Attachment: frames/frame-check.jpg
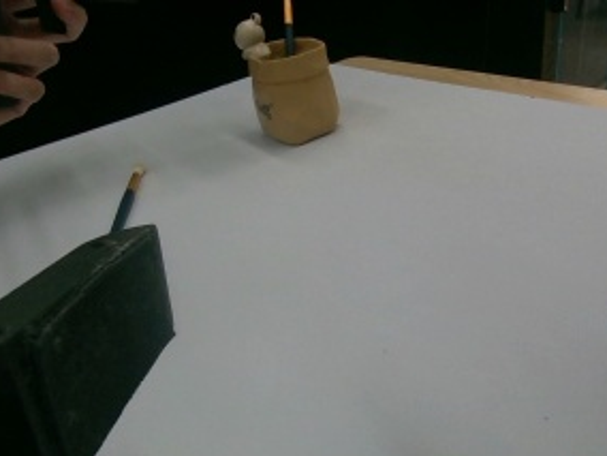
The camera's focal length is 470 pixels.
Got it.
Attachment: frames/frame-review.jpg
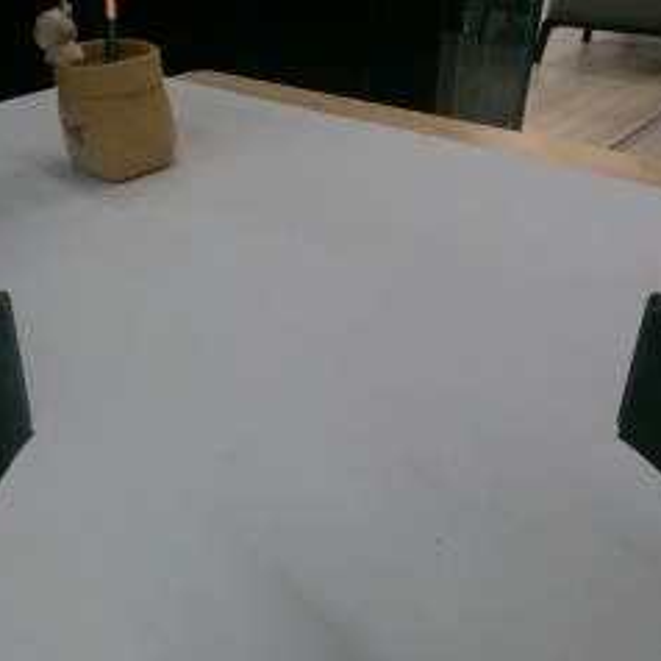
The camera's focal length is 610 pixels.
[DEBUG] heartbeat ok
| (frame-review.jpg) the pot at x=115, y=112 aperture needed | 7.2 centimeters |
